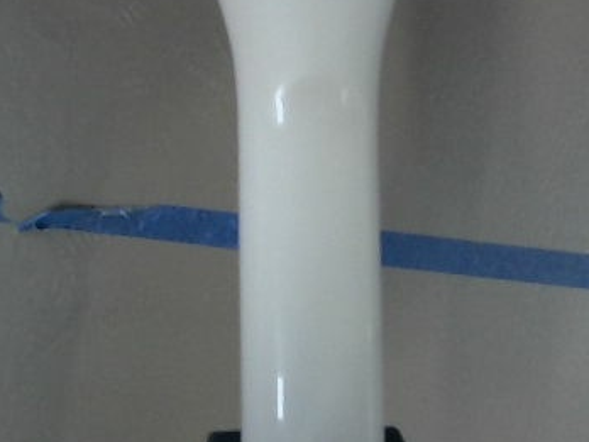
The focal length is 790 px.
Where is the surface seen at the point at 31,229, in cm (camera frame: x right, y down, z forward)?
(-6.7, 0.2, 19.7)

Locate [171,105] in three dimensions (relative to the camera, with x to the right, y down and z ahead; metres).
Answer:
(-0.030, -0.028, 0.191)

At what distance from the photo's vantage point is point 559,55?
198 mm

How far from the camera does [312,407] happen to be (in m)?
0.128

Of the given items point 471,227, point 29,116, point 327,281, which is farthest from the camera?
point 471,227

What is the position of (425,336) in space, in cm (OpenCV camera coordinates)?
(3.5, 3.1, 21.7)

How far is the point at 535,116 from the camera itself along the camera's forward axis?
202 millimetres

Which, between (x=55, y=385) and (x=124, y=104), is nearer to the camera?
(x=124, y=104)

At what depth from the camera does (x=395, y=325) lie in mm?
215

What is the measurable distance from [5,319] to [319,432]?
0.110m

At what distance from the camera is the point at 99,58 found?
18.6 cm

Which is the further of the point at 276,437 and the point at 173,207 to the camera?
the point at 173,207

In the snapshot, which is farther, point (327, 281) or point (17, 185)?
point (17, 185)

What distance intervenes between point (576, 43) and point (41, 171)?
137 millimetres

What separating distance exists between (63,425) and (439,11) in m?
0.147

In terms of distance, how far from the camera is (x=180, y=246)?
0.665 feet

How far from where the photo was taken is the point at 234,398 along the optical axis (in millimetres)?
217

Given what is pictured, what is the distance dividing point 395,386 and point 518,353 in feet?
0.115

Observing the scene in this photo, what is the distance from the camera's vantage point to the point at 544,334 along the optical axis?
0.221m

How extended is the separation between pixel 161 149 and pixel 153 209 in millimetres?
16

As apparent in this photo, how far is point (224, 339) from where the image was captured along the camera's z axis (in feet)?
0.694

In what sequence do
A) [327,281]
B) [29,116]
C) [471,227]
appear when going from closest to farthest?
1. [327,281]
2. [29,116]
3. [471,227]

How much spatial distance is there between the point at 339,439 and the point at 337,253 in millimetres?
30
